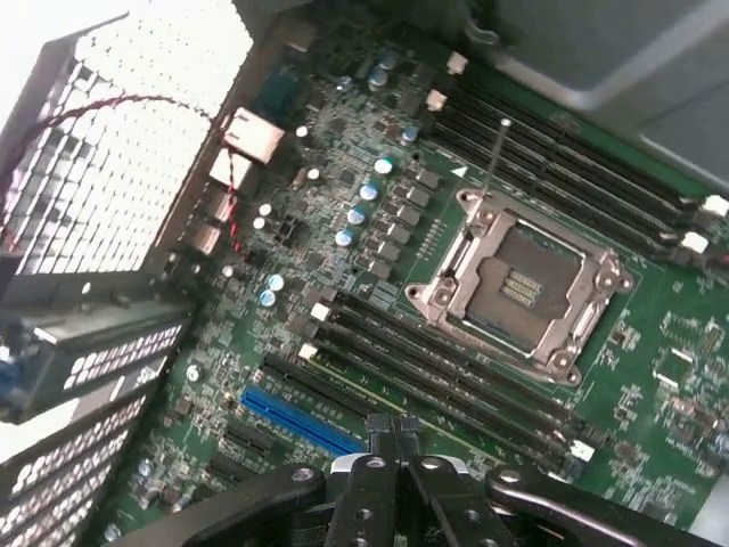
Q1. Depth estimate for the motherboard @ (342, 171), please. (Unit: millimetres) No need to be exact.
A1. 233 mm.

Q2. From the camera's point of view, is the point at (56, 62) more than 40 mm away? Write 1 for yes and 0 for no.
A2. 1

Q3. Tell me which of the point at (326, 58) and the point at (170, 207) is more distant from the lens.
A3. The point at (326, 58).

Q4. What's the camera's distance to the point at (403, 57), in millimetres? No need to be exact.
A4. 230 mm.

Q5. If I'm looking through this camera, how far away is the point at (317, 292), in millimetres? No need to be exact.
A5. 231 mm.

Q6. 410 mm — is the point at (473, 264) closer than that to the camera? Write 1 for yes and 0 for no.
A6. 1

Q7. please estimate depth for the point at (588, 76)
(Unit: millimetres) No need to be exact.
A7. 207 mm.

